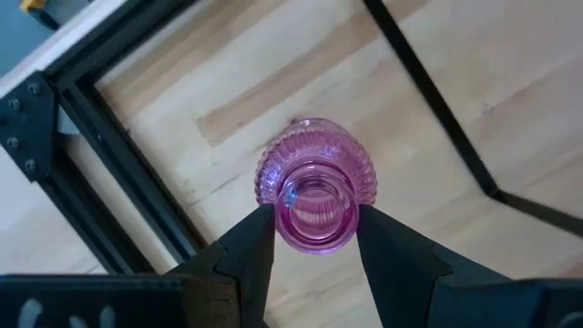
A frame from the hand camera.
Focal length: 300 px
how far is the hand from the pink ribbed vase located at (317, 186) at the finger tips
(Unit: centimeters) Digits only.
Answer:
1.8
